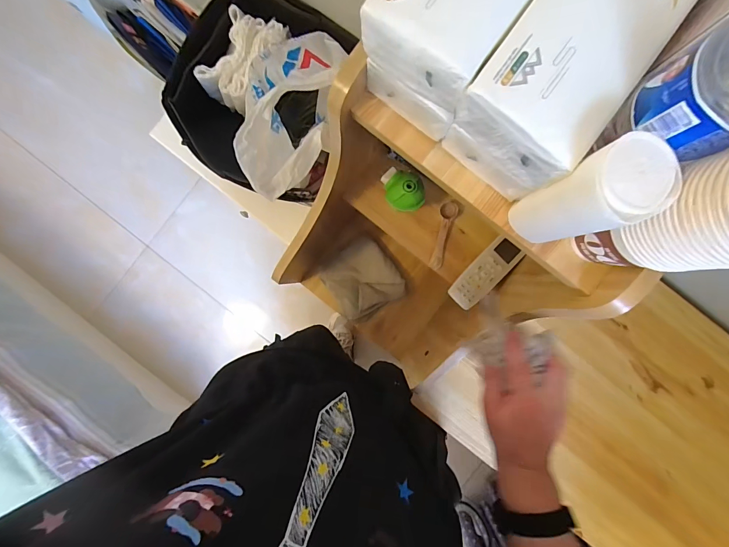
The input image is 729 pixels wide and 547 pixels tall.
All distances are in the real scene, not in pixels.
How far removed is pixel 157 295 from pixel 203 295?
169mm

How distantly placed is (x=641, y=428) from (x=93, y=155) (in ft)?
5.989

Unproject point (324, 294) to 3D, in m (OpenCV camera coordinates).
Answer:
(-0.091, 0.050, 0.821)

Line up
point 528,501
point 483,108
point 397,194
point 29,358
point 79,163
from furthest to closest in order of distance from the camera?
point 79,163
point 29,358
point 397,194
point 528,501
point 483,108

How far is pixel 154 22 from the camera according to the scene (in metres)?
1.262

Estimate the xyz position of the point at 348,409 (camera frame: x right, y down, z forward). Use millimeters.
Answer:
(-17, 148, 384)

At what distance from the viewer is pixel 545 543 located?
36.4cm

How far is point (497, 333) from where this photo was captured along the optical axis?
410 mm

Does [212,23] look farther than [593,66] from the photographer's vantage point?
Yes

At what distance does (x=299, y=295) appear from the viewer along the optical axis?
4.630ft

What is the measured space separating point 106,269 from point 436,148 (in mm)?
1517

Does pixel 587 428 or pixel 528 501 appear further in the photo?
pixel 587 428

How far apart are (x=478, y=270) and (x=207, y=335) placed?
45.38 inches

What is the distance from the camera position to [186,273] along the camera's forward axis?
137.4 centimetres

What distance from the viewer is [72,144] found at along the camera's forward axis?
1370 millimetres

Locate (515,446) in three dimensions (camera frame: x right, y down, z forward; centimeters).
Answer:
(17.1, 19.6, 40.0)

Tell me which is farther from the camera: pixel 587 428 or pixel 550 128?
pixel 587 428

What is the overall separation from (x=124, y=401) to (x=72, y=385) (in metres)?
0.162

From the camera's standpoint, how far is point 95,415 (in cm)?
102.7

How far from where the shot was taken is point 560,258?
1.148 ft

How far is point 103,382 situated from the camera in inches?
44.51

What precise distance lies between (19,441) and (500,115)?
3.842ft

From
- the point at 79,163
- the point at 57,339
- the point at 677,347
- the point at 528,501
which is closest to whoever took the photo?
the point at 528,501
